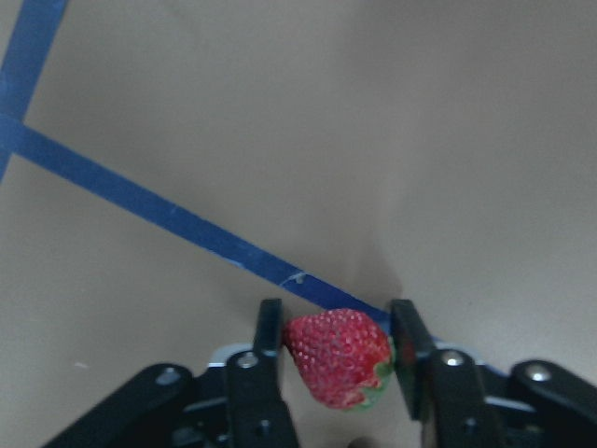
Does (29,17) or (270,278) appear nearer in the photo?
(29,17)

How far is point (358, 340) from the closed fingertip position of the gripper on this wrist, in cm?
3.1

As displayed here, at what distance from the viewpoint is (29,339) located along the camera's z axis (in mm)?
156

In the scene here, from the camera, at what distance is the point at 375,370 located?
109 mm

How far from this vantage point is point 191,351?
6.28 inches

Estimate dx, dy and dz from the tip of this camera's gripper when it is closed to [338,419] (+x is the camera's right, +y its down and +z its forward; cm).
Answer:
(0.2, 4.0, 1.5)

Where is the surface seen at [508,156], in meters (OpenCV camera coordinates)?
(0.062, -0.020, 0.133)

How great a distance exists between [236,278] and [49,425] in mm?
103

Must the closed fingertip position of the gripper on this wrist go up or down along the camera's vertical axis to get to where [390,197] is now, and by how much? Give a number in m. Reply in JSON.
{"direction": "up", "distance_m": 0.047}

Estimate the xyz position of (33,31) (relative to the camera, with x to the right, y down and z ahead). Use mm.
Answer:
(-72, -51, 115)

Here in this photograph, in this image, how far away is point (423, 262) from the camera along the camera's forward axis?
14.7cm

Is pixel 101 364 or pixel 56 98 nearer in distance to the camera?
pixel 56 98

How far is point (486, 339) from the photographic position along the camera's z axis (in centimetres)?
16.1

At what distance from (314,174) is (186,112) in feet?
0.136

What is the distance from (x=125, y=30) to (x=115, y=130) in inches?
1.09

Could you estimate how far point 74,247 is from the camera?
0.141 m

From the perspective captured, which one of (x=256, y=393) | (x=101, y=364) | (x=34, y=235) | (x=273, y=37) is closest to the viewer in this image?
(x=256, y=393)

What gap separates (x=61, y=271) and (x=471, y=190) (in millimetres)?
136

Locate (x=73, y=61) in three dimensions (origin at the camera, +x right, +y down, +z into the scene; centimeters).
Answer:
(-6.3, -4.4, 11.8)

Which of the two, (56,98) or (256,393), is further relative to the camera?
(56,98)

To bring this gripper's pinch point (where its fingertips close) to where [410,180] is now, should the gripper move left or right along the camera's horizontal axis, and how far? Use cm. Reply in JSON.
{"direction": "right", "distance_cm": 2.1}

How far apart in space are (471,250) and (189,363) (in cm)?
10.9

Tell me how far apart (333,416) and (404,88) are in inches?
4.99

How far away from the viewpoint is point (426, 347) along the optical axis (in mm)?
118

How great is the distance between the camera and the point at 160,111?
125 millimetres

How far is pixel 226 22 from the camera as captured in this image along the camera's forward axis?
0.116 meters

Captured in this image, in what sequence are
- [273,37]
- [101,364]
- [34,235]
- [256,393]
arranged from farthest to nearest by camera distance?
1. [101,364]
2. [34,235]
3. [273,37]
4. [256,393]
